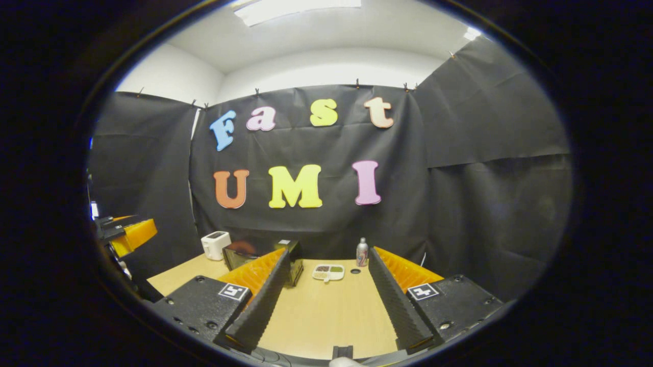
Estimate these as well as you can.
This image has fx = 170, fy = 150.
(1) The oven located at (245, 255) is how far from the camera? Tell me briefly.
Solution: Roughly 24.1 inches.
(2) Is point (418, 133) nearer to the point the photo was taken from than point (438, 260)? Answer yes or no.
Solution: No
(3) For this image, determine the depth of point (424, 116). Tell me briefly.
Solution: Approximately 39.7 inches.
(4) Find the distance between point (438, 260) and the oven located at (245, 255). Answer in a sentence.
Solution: That's roughly 45.1 inches.
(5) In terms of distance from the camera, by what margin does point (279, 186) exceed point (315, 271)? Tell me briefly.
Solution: Around 13.8 inches deeper.
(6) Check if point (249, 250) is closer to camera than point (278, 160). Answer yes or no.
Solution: Yes
